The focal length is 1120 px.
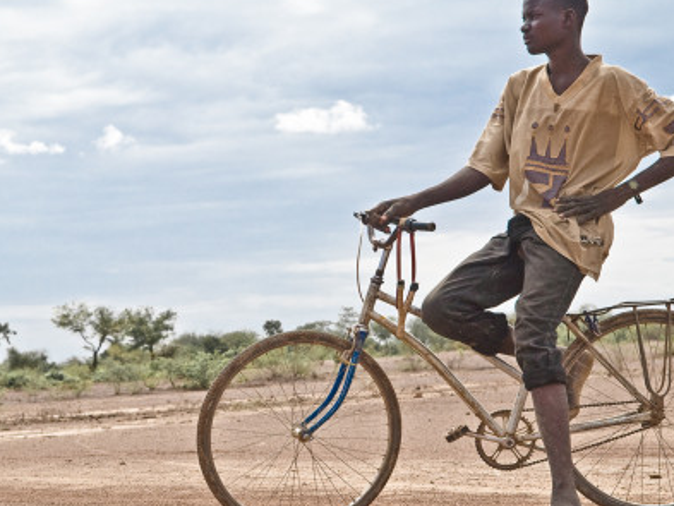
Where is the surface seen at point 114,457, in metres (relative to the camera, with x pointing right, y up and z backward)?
(-2.20, -2.02, -11.04)

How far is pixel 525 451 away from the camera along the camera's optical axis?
5.38m

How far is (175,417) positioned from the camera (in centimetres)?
1651

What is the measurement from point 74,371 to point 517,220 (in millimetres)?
34309

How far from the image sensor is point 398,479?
7.89 meters

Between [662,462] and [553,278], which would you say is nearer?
[553,278]

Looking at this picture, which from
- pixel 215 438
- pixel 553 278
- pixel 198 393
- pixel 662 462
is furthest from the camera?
pixel 198 393

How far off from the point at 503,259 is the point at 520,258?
8 cm

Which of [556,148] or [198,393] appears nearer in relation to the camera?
[556,148]

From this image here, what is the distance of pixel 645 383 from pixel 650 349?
23cm

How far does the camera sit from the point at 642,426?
569 centimetres

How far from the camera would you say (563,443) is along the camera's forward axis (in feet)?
16.7

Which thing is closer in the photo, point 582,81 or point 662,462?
point 582,81

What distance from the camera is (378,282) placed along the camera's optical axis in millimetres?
5423

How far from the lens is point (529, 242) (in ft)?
17.1

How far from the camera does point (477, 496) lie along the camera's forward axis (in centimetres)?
666

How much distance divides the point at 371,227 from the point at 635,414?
1636mm

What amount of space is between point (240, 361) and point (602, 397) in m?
2.01

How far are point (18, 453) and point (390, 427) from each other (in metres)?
7.74

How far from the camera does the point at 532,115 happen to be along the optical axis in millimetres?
5272

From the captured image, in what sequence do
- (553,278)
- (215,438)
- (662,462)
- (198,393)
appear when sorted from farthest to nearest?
(198,393) → (215,438) → (662,462) → (553,278)

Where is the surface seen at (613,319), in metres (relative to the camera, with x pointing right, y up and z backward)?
(1.38, -0.34, -5.70)

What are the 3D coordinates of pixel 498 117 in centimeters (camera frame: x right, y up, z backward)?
(79, 67, -558)
